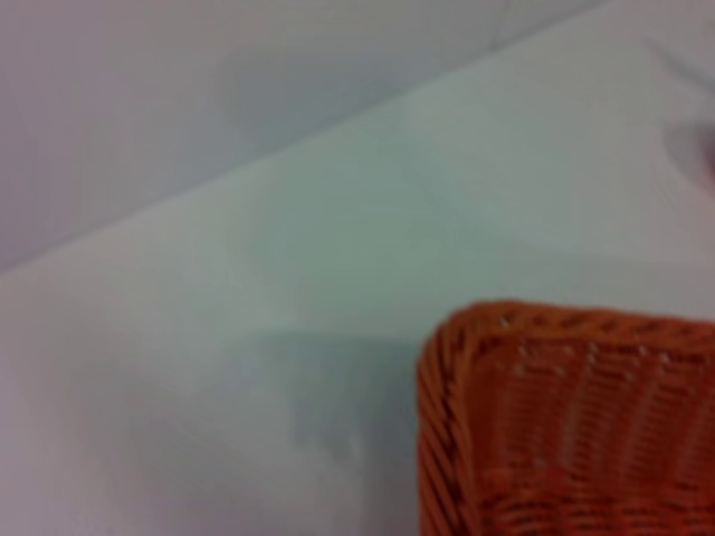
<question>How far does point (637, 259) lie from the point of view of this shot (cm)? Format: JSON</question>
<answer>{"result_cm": 38.8}</answer>
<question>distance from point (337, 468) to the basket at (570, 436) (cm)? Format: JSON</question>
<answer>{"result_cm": 9.9}</answer>
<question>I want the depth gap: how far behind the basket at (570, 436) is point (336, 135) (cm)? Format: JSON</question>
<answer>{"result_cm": 13.3}</answer>
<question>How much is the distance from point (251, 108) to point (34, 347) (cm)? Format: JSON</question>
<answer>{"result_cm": 16.1}</answer>
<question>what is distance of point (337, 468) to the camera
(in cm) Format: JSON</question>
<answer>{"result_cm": 28.4}</answer>
